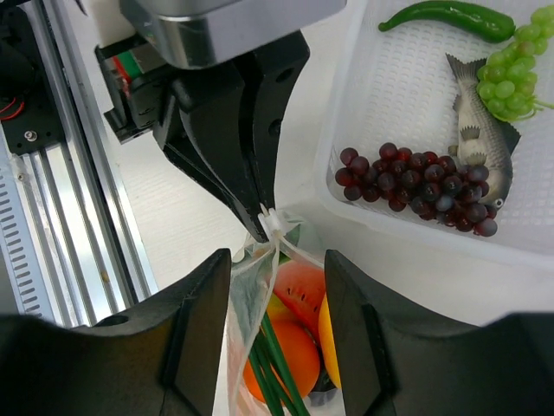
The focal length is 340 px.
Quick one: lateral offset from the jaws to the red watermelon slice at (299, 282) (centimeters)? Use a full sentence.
Laterally, the red watermelon slice at (299, 282) lies away from the gripper tips by 1.9cm to the right.

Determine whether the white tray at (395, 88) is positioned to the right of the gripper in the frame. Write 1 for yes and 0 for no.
1

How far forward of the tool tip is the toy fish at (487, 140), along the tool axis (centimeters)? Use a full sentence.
The toy fish at (487, 140) lies ahead of the gripper tips, along the gripper axis, by 22.7cm.

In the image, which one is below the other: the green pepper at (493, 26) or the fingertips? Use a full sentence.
The fingertips appear below the green pepper at (493, 26) in the image.

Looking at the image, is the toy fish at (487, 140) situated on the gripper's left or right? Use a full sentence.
Relative to my fingers, the toy fish at (487, 140) is on my right.

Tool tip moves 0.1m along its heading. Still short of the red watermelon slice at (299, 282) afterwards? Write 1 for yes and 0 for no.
0

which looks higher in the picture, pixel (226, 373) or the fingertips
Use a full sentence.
The fingertips are higher in the picture.

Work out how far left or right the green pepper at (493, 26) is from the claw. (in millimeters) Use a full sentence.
The lateral move that lines the hand up with the green pepper at (493, 26) is 266mm to the right.

